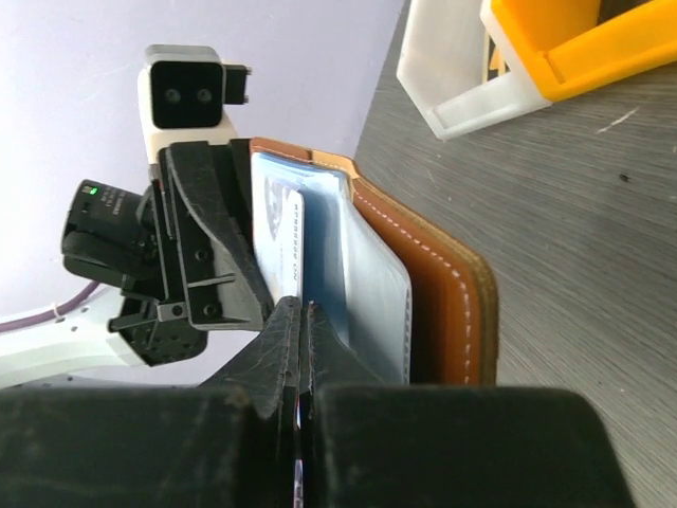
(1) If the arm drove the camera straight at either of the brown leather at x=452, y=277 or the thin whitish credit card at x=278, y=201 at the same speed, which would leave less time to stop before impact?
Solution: the brown leather
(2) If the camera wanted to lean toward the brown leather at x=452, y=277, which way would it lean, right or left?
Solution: right
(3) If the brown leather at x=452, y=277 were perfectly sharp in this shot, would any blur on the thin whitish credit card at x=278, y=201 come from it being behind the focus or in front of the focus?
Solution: behind the focus
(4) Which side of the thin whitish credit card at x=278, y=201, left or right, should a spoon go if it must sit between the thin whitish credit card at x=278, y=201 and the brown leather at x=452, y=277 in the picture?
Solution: right
